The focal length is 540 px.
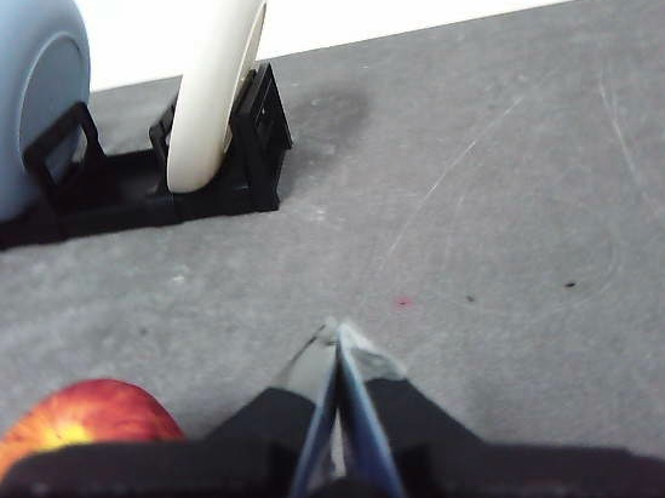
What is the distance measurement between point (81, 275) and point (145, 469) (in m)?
0.39

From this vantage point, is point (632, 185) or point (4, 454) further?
point (632, 185)

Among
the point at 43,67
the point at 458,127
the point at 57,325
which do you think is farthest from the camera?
the point at 458,127

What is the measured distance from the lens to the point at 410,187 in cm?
40.9

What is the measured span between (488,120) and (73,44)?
13.71 inches

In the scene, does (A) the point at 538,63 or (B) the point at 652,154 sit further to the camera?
(A) the point at 538,63

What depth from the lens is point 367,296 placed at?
1.062 feet

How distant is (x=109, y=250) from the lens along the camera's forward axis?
0.43m

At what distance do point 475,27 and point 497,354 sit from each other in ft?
1.76

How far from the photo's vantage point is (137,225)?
1.451 feet

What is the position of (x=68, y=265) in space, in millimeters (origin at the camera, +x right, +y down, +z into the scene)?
(-200, 13, 420)

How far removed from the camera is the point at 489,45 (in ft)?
2.01

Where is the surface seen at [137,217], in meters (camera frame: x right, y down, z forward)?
(-0.155, -0.025, 0.437)

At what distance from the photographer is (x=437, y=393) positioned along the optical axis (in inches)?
10.16

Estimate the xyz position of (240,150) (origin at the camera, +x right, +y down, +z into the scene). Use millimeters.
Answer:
(-67, -72, 396)

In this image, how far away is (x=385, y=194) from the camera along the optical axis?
409 millimetres

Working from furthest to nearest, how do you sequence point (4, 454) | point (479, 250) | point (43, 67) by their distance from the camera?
point (43, 67) > point (479, 250) > point (4, 454)

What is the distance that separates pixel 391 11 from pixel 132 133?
0.37m

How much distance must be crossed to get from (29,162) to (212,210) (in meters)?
0.14

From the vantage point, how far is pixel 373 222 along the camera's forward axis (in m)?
0.38

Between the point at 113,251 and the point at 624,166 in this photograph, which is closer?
the point at 624,166

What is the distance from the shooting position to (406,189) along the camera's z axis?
16.10 inches

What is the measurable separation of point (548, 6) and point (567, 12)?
4.3cm
